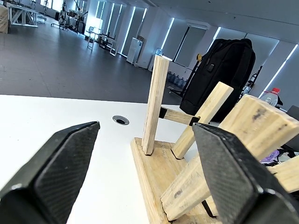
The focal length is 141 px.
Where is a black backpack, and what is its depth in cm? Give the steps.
Pixel: (224, 70)
Endpoints: (198, 66), (242, 88)
Size in pixels = √((242 − 198)² + (88 − 66)²) = 49 px
True size ≈ 26.1 cm
Depth = focal length × true size / size in pixels = 141 × 26.1 / 49 = 75.1 cm
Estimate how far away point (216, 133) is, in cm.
7.2
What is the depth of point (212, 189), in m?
0.07
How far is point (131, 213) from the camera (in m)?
0.23
